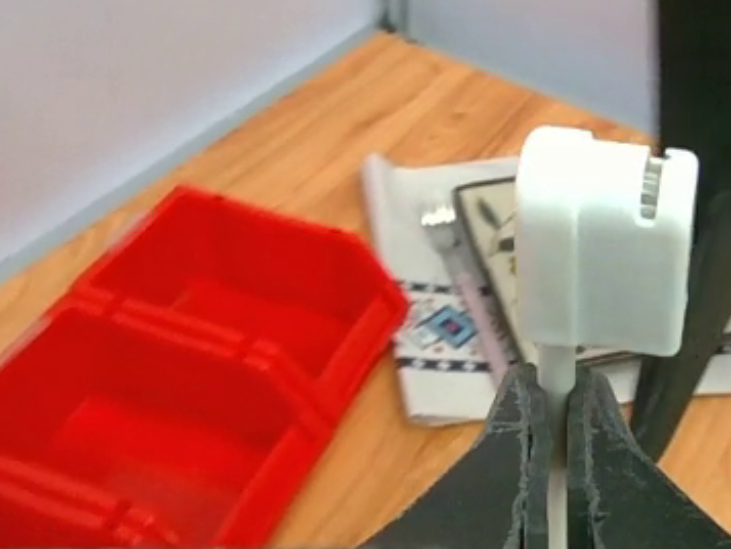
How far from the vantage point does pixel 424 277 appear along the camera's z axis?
694 mm

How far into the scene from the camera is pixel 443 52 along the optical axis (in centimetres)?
102.5

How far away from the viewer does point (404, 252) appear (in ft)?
2.34

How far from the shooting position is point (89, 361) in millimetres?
611

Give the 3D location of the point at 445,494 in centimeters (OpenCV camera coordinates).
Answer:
(0.8, 2.3, 9.3)

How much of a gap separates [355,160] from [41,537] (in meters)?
0.42

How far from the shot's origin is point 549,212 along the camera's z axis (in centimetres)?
10.0

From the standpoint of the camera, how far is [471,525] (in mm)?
83

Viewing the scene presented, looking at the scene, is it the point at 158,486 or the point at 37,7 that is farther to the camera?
the point at 37,7

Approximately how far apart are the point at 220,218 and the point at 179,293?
70 mm

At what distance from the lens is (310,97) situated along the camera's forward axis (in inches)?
35.06

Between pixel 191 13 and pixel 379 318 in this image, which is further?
pixel 191 13

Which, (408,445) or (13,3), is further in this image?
(13,3)

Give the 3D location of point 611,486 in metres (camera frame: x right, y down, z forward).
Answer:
(0.026, 0.022, 0.090)

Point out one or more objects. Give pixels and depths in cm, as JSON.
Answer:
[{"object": "handle", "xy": [560, 392], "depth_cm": 12.3}]

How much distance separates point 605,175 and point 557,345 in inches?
1.04

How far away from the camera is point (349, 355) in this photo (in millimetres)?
589

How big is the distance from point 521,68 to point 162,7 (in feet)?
1.27
